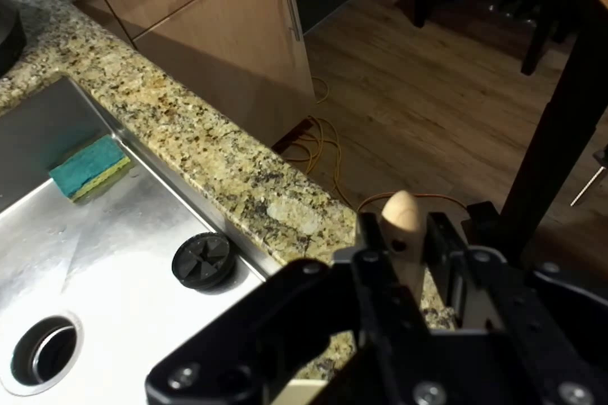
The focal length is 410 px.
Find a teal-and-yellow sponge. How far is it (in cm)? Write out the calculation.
Position in the image: (88, 169)
Opposite edges: (59, 188), (118, 147)
Size in the image = √((118 - 59)² + (188 - 147)²) = 72 px
Physical size ≈ 11.3 cm
Distance from the camera = focal length × physical size / size in the image = 410 × 11.3 / 72 = 64.3 cm
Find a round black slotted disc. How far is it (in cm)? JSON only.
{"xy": [202, 261], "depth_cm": 56.7}
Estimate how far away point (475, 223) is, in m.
1.246
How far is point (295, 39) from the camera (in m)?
1.275
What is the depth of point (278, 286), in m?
0.112
